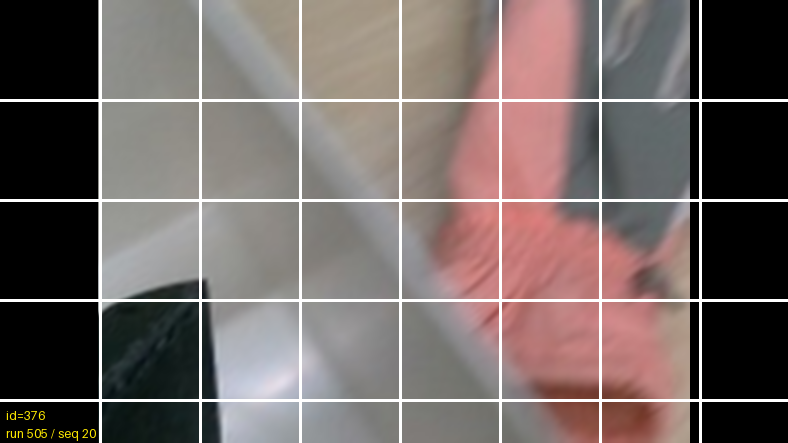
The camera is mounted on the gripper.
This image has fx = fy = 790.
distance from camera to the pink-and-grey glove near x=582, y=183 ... 0.277 m.
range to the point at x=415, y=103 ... 0.338 m.
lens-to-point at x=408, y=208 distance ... 0.314 m.
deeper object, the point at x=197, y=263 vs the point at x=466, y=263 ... The point at x=197, y=263.
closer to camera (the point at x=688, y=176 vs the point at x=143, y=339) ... The point at x=143, y=339.
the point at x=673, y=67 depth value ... 0.320 m.
